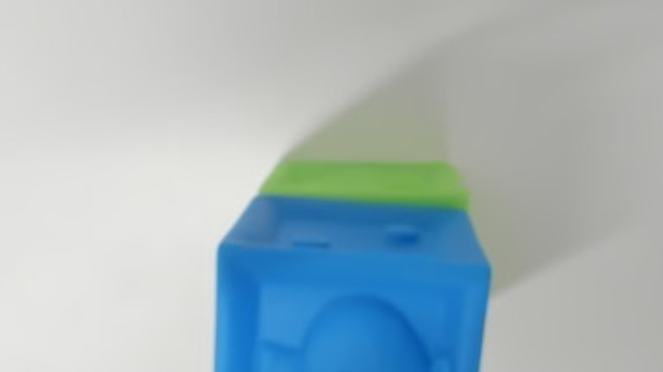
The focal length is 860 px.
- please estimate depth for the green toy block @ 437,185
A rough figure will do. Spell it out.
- Twenty-four centimetres
